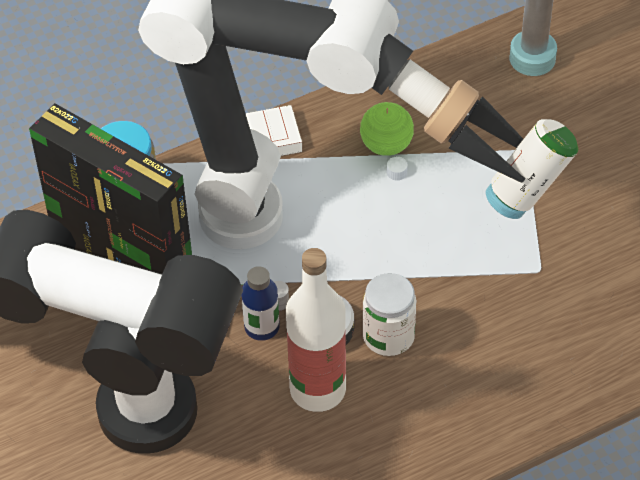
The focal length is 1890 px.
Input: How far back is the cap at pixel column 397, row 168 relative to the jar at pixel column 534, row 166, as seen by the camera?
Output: The cap at pixel column 397, row 168 is farther by 36 cm.
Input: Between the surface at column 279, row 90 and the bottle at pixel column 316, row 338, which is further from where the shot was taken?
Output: The surface at column 279, row 90 is the more distant one.
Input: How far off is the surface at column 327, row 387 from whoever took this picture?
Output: Somewhere near 249 cm.
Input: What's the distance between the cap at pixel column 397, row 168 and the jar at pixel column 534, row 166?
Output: About 40 cm, straight-line.
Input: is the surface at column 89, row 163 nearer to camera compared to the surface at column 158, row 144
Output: Yep.
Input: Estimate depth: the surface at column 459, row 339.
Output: Its depth is about 260 cm.
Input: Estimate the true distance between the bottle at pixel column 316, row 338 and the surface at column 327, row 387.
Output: I'd say 12 cm.
